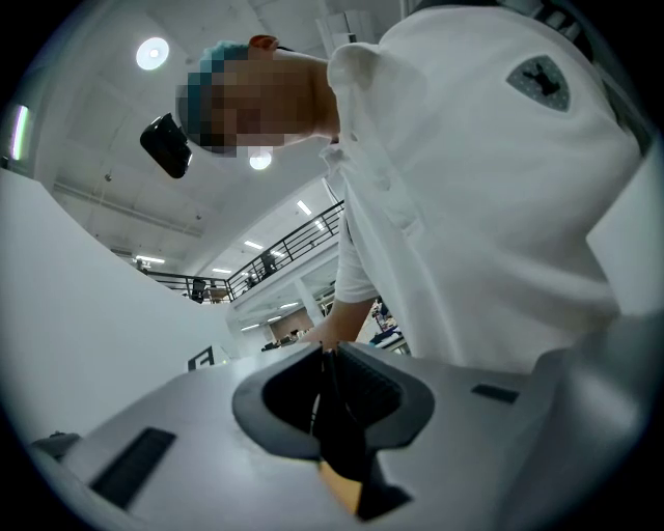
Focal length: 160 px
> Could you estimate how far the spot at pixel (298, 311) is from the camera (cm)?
733.4 centimeters
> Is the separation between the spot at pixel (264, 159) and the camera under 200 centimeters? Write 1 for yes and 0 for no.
0
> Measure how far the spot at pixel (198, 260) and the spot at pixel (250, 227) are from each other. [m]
2.800 meters
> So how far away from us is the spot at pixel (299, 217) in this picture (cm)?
661.5 centimeters
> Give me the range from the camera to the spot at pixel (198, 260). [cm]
536.6 centimeters
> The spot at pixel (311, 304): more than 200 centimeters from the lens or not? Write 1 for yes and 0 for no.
1
